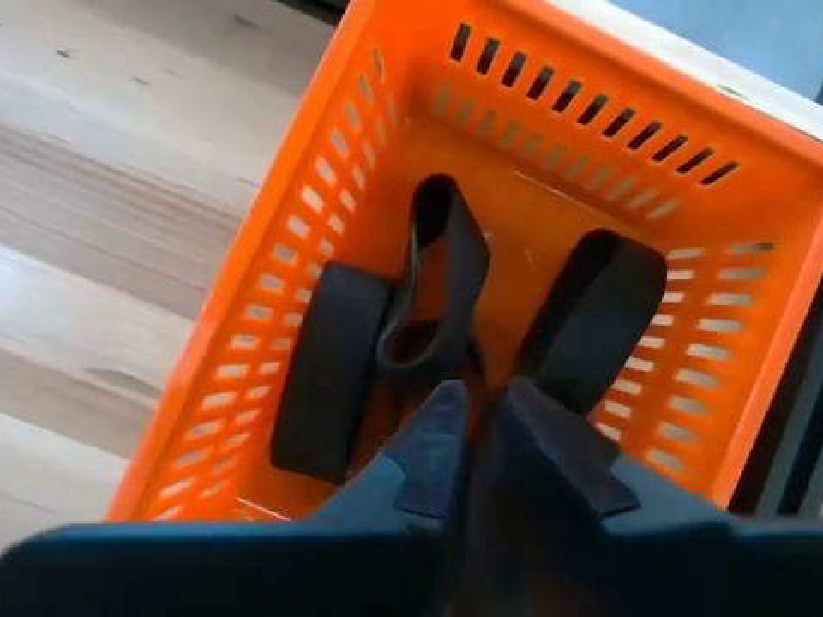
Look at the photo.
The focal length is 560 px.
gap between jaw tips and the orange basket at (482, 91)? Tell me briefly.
Approximately 8.0 centimeters.
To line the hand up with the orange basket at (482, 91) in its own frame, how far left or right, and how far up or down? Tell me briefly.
It's 0.1 centimeters right and 5.8 centimeters up.
